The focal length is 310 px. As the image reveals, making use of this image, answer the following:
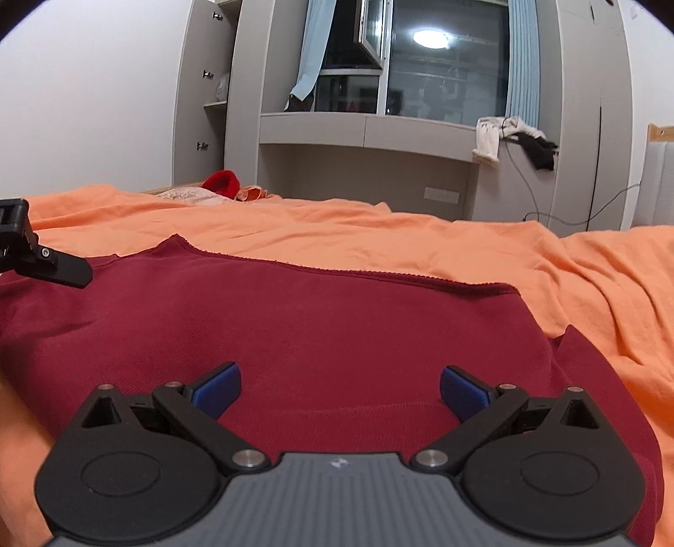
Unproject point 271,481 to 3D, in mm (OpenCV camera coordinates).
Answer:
(-14, 36, 52)

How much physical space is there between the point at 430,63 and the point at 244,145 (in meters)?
1.69

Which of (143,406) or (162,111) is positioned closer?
(143,406)

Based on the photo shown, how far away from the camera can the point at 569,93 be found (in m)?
1.19

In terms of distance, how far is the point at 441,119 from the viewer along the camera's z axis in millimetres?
2213

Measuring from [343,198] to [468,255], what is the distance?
6.884ft

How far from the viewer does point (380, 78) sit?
2081mm

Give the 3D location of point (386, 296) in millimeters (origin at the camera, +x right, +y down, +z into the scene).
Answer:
(38, 2, 268)

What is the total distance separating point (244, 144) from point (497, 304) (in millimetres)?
2092

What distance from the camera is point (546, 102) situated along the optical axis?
1.47 meters

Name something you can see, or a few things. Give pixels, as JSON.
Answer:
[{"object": "orange bedspread", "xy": [421, 236]}, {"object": "dark red garment", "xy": [295, 337]}]

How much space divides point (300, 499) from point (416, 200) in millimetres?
2410

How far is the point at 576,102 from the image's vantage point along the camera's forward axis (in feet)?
3.92

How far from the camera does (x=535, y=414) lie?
7.4cm

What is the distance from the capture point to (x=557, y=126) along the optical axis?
134.9 centimetres

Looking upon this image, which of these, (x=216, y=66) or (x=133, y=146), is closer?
(x=133, y=146)

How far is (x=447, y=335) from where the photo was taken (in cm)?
22.6

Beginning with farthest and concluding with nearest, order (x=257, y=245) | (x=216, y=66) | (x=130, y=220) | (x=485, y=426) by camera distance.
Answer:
1. (x=216, y=66)
2. (x=130, y=220)
3. (x=257, y=245)
4. (x=485, y=426)
